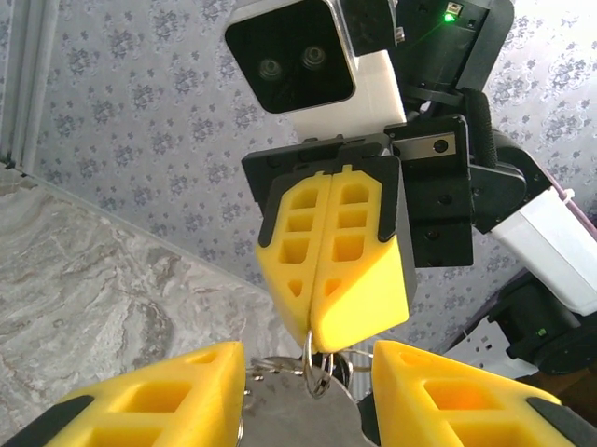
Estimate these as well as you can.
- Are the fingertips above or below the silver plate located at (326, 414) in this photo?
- In the photo, the fingertips are above the silver plate located at (326, 414).
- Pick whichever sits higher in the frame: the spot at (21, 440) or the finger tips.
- In the frame, the finger tips appear higher than the spot at (21, 440).
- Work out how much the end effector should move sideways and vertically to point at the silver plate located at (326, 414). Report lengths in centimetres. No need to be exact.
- 1 centimeter right, 4 centimeters down.
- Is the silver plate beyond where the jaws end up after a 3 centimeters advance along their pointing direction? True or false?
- False.
